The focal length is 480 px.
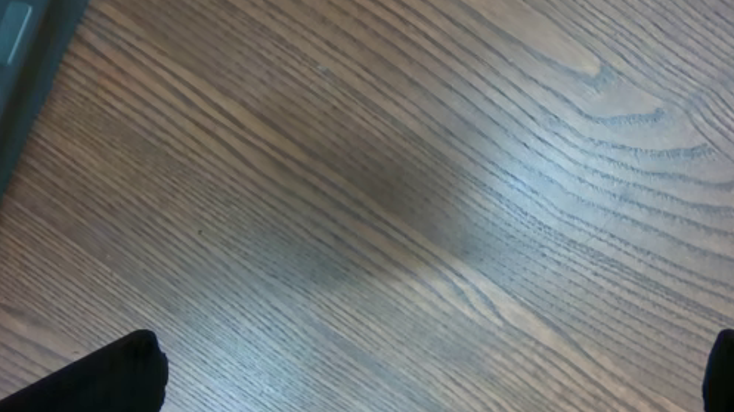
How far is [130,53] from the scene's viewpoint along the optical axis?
249 mm

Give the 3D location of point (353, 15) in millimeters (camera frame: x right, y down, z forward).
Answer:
(-6, -94, 234)

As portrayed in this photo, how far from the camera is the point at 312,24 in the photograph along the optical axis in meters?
0.24

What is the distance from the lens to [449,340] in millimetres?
257

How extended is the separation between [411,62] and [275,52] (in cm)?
6.8

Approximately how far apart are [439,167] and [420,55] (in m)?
0.06

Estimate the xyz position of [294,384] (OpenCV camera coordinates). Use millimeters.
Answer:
(-39, 98, 271)

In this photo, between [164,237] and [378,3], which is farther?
[164,237]

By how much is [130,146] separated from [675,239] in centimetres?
28.7

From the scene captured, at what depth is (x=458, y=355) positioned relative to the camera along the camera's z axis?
258 mm

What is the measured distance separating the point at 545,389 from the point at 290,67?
21.7 centimetres

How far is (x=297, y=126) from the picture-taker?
0.25 m

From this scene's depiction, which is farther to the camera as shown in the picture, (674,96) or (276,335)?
(276,335)

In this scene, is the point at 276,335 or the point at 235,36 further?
the point at 276,335

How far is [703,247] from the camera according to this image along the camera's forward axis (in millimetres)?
235

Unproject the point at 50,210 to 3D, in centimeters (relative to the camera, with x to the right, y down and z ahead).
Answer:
(-16.7, 0.2, 26.8)

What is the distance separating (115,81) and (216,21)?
0.06m

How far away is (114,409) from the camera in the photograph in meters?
0.08

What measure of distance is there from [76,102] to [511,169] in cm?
22.6

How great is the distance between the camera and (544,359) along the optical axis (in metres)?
0.25

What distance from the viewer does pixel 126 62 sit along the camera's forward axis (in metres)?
0.25
